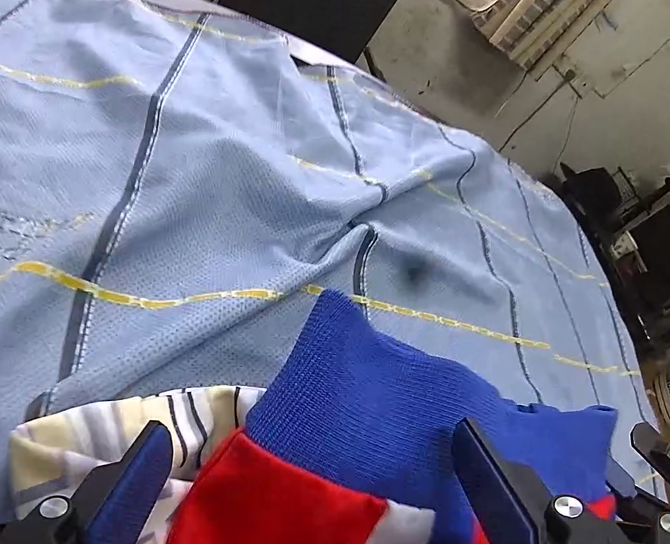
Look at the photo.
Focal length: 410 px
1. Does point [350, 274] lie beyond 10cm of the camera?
yes
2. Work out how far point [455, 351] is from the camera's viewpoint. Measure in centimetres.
approximately 26.0cm
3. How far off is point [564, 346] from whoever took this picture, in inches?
approximately 14.8in
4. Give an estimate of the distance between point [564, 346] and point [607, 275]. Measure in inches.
approximately 38.3in
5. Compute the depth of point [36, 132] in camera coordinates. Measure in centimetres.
approximately 17.3cm
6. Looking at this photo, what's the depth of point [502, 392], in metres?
approximately 0.268m
